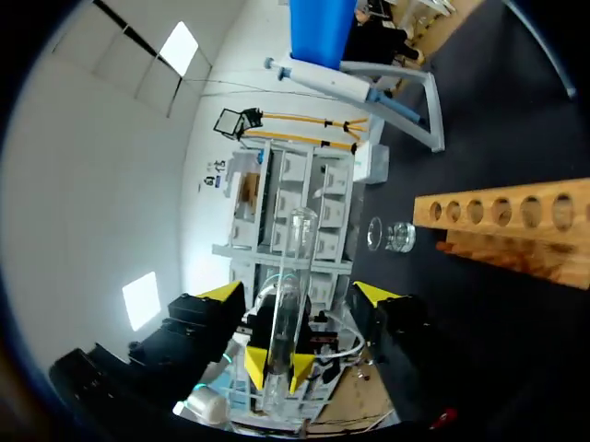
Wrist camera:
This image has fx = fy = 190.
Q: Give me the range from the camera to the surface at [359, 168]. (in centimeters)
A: 54.6 cm, roughly.
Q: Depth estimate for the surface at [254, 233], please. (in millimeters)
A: Looks like 1853 mm.
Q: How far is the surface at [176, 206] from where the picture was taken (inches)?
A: Roughly 90.2 in from the viewpoint.
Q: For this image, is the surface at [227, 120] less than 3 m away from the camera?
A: yes
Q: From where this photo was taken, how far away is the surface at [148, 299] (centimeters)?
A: About 166.5 cm.
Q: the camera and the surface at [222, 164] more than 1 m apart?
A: yes
